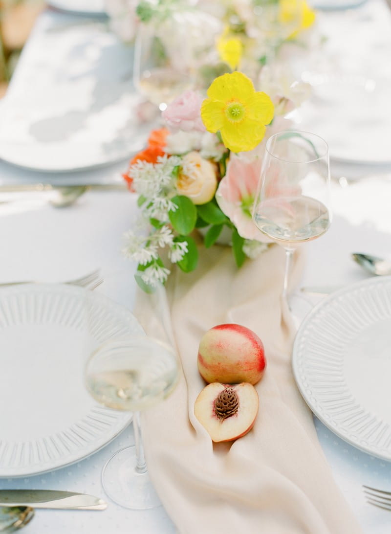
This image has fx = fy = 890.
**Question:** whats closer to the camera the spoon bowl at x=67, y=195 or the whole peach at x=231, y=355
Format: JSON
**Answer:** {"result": "whole peach"}

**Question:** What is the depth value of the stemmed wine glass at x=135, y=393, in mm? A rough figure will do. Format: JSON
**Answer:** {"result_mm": 772}

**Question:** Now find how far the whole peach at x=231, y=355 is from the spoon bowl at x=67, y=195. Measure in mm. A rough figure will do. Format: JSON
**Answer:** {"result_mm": 410}

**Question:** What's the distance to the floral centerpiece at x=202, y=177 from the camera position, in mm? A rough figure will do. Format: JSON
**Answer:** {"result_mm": 972}

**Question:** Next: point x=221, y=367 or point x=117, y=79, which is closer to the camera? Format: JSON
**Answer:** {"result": "point x=221, y=367"}

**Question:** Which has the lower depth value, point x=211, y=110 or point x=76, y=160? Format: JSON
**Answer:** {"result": "point x=211, y=110"}

